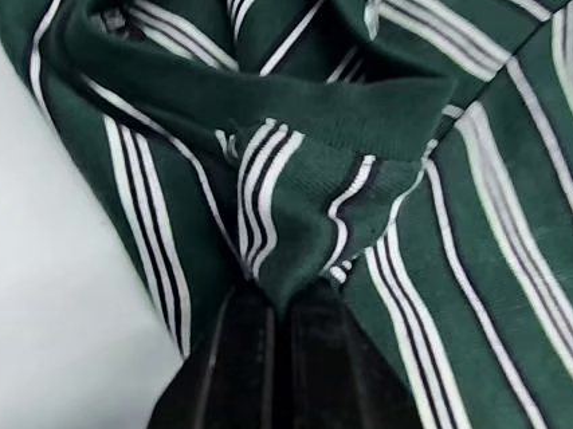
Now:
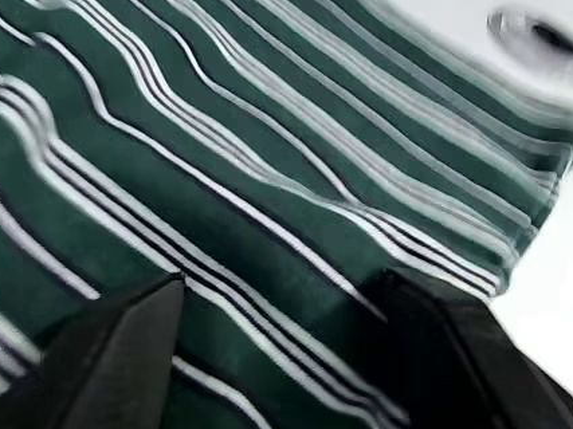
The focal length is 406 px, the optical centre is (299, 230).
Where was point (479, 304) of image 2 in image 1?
on the gripper
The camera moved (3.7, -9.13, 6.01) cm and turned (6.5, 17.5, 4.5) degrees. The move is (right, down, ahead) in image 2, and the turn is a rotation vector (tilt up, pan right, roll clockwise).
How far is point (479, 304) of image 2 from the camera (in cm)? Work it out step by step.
Match in image 1: it moves with the camera, so can't triangulate
Estimated depth ≈ 7.5 cm
